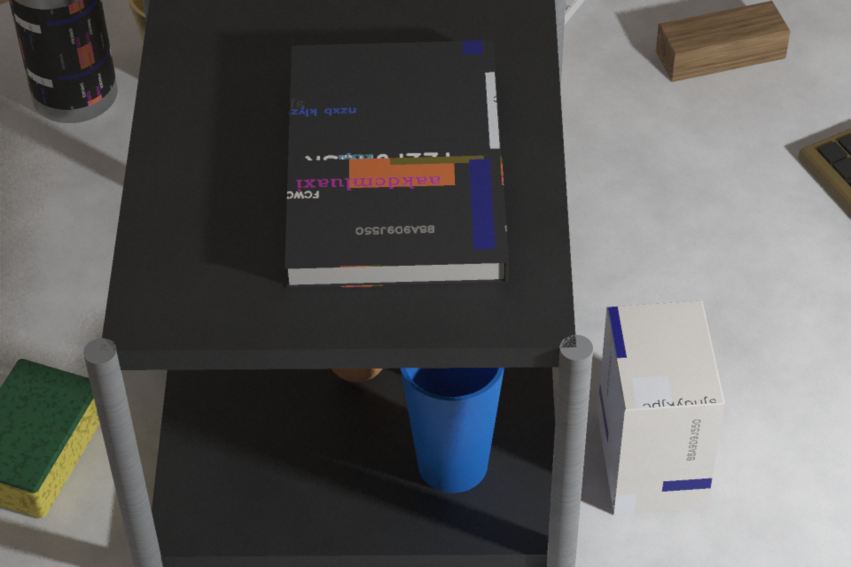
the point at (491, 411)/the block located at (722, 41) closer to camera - The point at (491, 411).
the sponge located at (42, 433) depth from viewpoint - 1.30m.
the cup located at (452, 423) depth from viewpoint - 1.22m.
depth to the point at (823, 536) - 1.28m.
